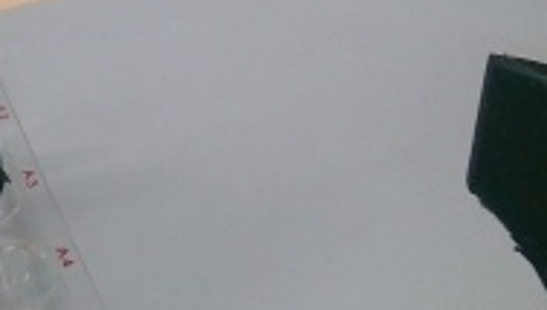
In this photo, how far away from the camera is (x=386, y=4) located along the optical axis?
351mm

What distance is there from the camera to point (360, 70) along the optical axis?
313mm

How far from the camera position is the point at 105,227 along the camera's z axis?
0.230 meters

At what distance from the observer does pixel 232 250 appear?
0.779 ft

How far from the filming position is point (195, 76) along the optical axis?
286mm

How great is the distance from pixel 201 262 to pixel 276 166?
0.182 feet

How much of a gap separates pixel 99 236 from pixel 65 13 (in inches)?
4.90

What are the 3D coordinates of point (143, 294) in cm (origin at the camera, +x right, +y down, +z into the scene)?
(-4.5, 4.8, 21.8)

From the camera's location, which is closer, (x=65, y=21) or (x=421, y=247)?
(x=421, y=247)

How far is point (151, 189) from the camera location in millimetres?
245

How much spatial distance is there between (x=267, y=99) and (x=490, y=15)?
0.153 meters

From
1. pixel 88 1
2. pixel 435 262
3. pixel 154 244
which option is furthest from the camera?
pixel 88 1

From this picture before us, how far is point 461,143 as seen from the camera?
29.8cm

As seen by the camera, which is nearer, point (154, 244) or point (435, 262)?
point (154, 244)

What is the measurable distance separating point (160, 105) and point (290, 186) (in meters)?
0.066

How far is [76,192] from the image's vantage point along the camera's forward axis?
0.235 metres

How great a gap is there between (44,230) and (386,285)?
13.8 cm

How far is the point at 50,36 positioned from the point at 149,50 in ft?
0.156

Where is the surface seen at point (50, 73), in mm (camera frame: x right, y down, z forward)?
(-99, -36, 267)

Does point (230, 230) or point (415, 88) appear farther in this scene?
point (415, 88)

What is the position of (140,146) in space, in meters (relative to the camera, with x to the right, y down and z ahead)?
(-0.055, -0.003, 0.255)

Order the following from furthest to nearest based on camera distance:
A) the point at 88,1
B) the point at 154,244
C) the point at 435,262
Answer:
the point at 88,1, the point at 435,262, the point at 154,244

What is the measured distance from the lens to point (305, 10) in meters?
0.334
